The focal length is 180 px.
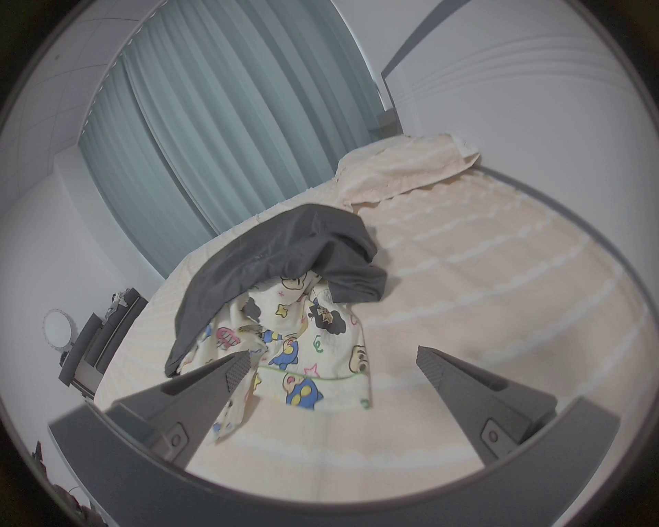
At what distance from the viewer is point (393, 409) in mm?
134

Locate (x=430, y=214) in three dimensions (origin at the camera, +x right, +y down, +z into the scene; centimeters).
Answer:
(21.4, -10.4, 33.5)

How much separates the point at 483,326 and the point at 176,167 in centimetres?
203.3

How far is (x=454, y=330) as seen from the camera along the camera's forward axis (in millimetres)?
165

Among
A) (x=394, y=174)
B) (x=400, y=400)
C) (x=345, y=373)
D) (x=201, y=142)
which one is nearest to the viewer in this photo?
(x=400, y=400)

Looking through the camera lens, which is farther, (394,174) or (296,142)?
(296,142)

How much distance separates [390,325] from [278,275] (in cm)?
16.1

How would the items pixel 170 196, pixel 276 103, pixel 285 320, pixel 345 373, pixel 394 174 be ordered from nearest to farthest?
pixel 345 373 → pixel 285 320 → pixel 394 174 → pixel 276 103 → pixel 170 196

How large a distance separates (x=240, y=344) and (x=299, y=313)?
97mm

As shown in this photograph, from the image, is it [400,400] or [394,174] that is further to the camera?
[394,174]

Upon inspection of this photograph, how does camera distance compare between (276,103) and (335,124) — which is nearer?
(276,103)

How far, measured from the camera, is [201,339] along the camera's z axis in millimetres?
227

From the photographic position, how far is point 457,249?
0.24 metres

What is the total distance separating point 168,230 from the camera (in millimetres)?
1534

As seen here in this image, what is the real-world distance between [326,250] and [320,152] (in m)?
1.20

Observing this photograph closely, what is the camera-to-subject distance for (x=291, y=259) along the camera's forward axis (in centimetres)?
23.3

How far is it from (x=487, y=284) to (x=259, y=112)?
4.872ft

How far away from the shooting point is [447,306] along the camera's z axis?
0.19 metres

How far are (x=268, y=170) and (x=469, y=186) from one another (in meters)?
1.29

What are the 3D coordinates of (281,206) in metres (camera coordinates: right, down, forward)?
(-0.263, -0.321, 0.948)

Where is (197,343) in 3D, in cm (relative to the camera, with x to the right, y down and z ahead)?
(-21.2, 12.9, 23.2)

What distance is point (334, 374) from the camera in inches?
7.26

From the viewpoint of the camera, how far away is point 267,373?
0.21 meters
